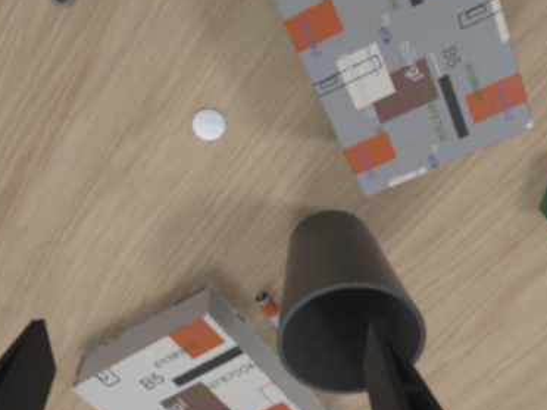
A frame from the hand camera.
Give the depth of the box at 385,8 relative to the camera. Roughly 25.2 centimeters from the viewpoint.
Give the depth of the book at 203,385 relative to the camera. Roughly 41.5 centimeters from the viewpoint.
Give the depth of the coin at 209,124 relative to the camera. Roughly 35.0 centimeters from the viewpoint.
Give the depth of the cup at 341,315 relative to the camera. Roughly 38.2 centimeters from the viewpoint.
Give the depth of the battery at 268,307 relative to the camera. Roughly 41.1 centimeters from the viewpoint.
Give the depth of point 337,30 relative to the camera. Roughly 25.6 centimeters from the viewpoint.
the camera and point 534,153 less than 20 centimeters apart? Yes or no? No.
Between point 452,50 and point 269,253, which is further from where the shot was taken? That's point 269,253.
